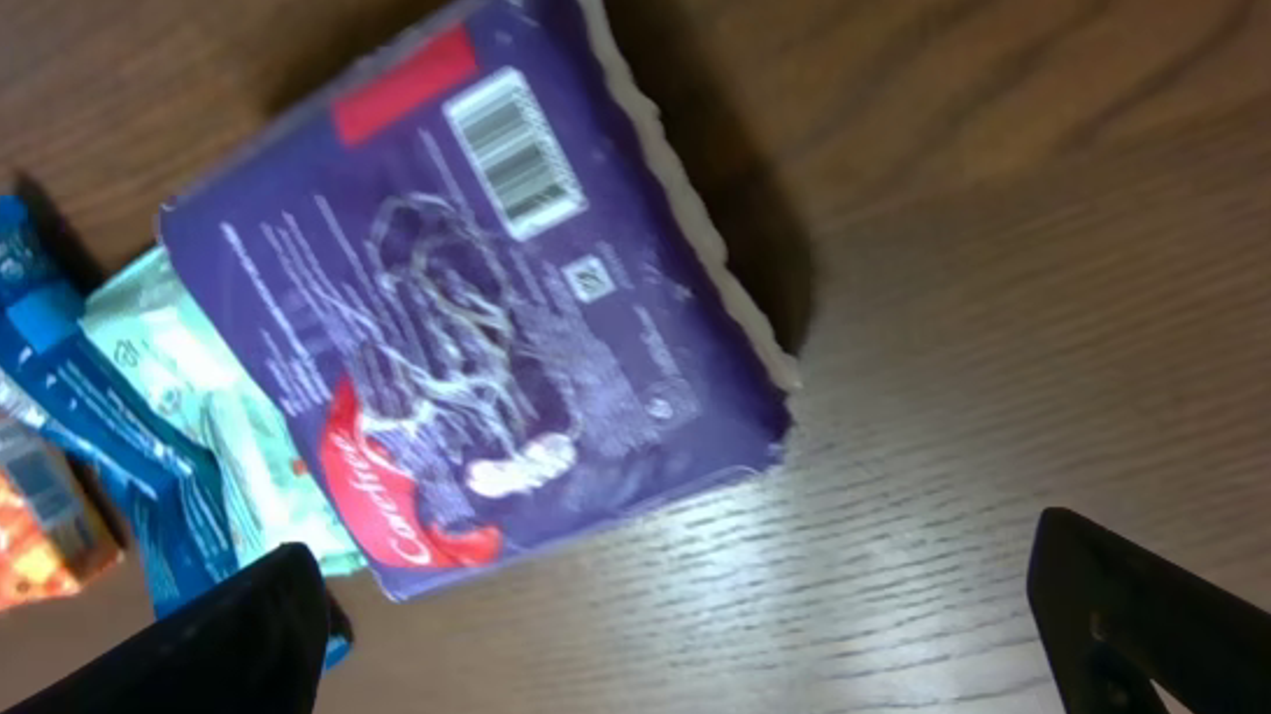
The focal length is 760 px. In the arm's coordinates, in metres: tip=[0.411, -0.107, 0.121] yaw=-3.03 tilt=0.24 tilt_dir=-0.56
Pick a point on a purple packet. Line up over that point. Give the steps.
Purple packet: pixel (476, 296)
Going straight down, the gripper lands at: (724, 370)
Gap right in the picture ≈ -0.057 m
Gap up in the picture ≈ 0.014 m
Picture right, in the arm's axes = (cos(yaw), sin(yaw)) = (cos(-3.03), sin(-3.03)) = (-0.994, -0.111)
Picture up, in the arm's axes = (-sin(yaw), cos(yaw)) = (0.111, -0.994)
Move = gap right × picture right + gap up × picture up = -0.057 × (-0.994, -0.111) + 0.014 × (0.111, -0.994) = (0.058, -0.008) m
Target = tip + move = (0.411, -0.107) + (0.058, -0.008) = (0.469, -0.115) m
Length of the move = √(0.058² + (-0.008)²) = 0.059 m
Lined up already (within 0.02 m)? 0.059 ≥ 0.02, so no
